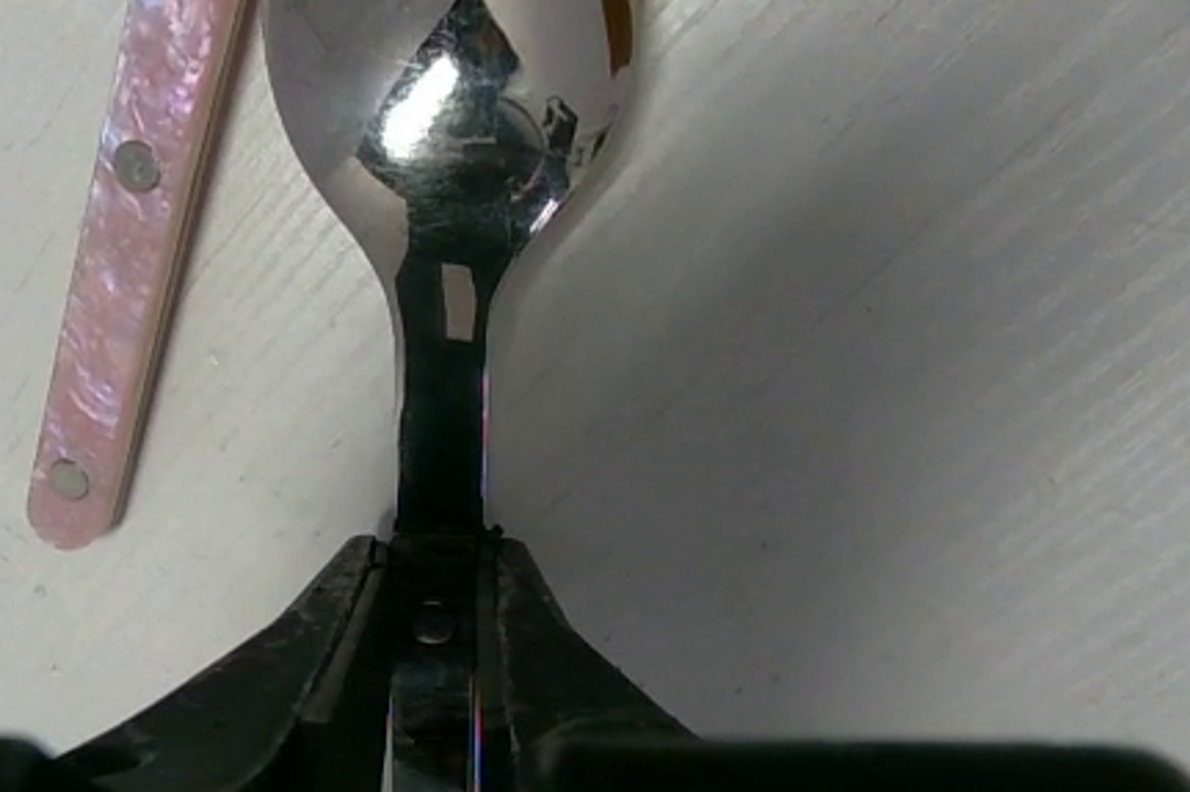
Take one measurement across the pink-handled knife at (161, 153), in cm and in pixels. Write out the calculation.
Real size: about 1.4 cm
Edges: (99, 140), (202, 163)
Apparent size = sqrt((202 - 99)^2 + (163 - 140)^2) = 106 px
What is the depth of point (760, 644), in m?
0.15
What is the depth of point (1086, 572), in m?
0.14
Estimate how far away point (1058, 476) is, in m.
0.13
